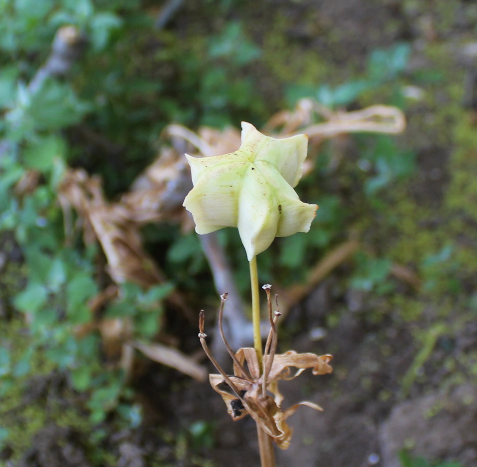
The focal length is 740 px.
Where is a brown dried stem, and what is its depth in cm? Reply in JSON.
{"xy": [214, 361], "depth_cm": 17.6}
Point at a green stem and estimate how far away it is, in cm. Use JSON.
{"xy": [255, 311], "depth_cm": 17.5}
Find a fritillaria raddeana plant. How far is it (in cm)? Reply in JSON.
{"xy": [257, 224], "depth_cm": 15.9}
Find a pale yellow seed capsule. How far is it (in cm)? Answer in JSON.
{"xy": [251, 190], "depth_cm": 16.1}
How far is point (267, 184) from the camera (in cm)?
16.2
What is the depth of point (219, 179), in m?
0.163
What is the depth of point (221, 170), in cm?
16.3
